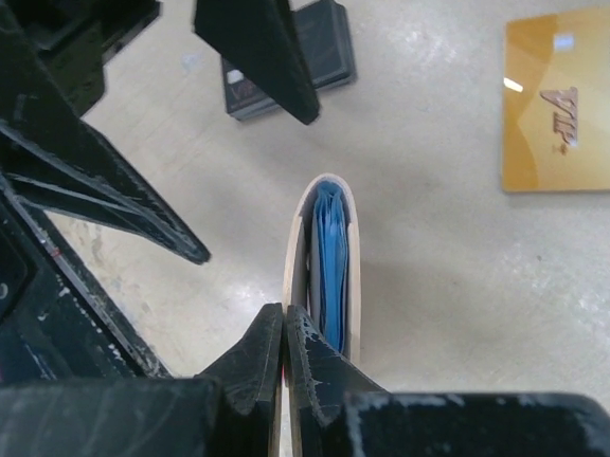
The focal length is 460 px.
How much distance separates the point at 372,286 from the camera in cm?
26.4

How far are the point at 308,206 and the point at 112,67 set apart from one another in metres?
0.304

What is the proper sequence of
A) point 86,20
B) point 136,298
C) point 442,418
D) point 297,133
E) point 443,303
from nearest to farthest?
point 442,418, point 86,20, point 443,303, point 297,133, point 136,298

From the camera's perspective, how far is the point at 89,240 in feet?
1.215

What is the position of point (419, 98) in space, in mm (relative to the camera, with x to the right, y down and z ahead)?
(66, -75, 269)

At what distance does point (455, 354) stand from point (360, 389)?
177 millimetres

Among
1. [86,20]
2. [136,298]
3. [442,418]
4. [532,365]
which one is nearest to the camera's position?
[442,418]

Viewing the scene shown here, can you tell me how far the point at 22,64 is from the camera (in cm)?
11.5

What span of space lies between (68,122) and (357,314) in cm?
10.9

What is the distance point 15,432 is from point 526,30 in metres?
0.274

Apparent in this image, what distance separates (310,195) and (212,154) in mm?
177

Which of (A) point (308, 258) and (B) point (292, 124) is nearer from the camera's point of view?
(A) point (308, 258)

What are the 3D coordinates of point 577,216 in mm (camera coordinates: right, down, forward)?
(133, -6, 226)

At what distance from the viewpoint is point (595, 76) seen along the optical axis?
0.222 m

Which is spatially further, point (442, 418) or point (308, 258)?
point (308, 258)

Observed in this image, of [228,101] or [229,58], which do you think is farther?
[228,101]

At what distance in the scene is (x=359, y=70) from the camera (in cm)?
28.8

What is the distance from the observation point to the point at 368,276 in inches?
10.49

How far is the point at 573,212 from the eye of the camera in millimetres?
227

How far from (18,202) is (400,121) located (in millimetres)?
356

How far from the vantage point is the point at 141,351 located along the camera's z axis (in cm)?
33.0

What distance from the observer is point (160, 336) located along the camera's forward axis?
325 millimetres

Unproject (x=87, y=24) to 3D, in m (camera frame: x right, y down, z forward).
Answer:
(-0.077, -0.072, 0.161)
